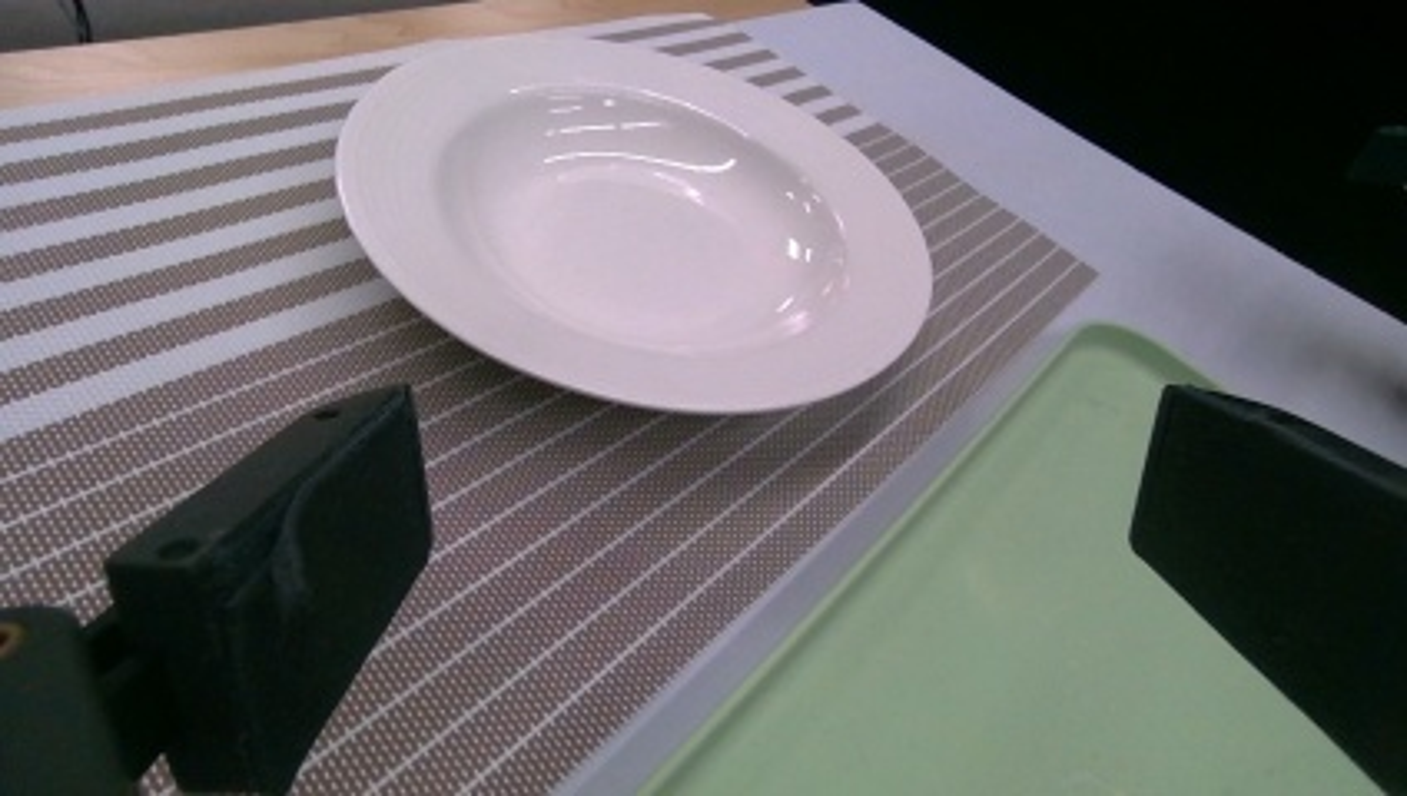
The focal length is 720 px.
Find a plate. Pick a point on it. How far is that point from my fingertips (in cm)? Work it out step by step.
Where the fingertips would meet: at (767, 411), depth ≈ 11.2 cm
Plate: at (612, 210), depth ≈ 29.3 cm
Forward = object depth - fingertip depth = 29.3 - 11.2 = 18.1 cm
Right of the fingertips ≈ -4.7 cm
Down from the fingertips ≈ -7.8 cm
Straight-line distance = sqrt(forward^2 + right^2 + down^2) = sqrt(18.1^2 + (-4.7)^2 + (-7.8)^2) = 20.3 cm
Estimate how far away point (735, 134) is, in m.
0.32
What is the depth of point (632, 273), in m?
0.27
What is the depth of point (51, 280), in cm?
21.1
